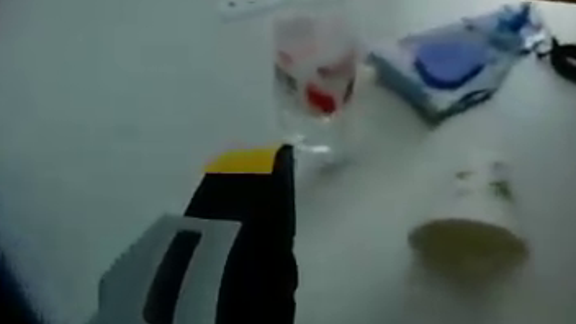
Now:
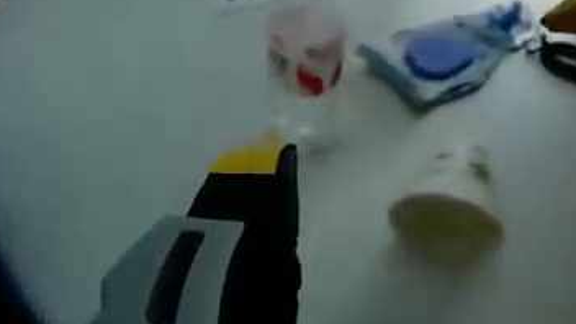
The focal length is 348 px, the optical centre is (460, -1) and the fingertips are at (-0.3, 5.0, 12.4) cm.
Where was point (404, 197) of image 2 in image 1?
[426, 222]
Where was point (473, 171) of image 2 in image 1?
[495, 189]
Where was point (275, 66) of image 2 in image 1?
[283, 84]
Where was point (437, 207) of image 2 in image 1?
[461, 230]
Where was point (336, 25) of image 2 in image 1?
[346, 39]
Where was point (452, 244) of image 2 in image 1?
[475, 263]
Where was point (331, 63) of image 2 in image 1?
[343, 79]
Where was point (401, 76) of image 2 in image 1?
[412, 85]
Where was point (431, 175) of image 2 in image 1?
[453, 198]
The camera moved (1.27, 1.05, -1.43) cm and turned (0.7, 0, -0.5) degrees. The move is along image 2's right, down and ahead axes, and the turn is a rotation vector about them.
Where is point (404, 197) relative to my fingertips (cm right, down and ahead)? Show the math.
In image 1: (426, 222)
Lens distortion: too large to triangulate
Estimated depth ≈ 18.3 cm
Right of the camera ≈ -3.4 cm
Down from the camera ≈ 11.9 cm
From the fingertips = (right, down, depth) - fingertips = (-3.4, 11.9, 18.3) - (-0.3, 5.0, 12.4) = (-3.1, 6.9, 5.9) cm
Would the fingertips close on that exact spot? no
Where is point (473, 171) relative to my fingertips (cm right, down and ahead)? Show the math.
In image 1: (495, 189)
Lens distortion: too large to triangulate
Estimated depth ≈ 21.1 cm
Right of the camera ≈ 0.9 cm
Down from the camera ≈ 11.4 cm
From the fingertips = (right, down, depth) - fingertips = (0.9, 11.4, 21.1) - (-0.3, 5.0, 12.4) = (1.2, 6.4, 8.7) cm
Would the fingertips close on that exact spot? no
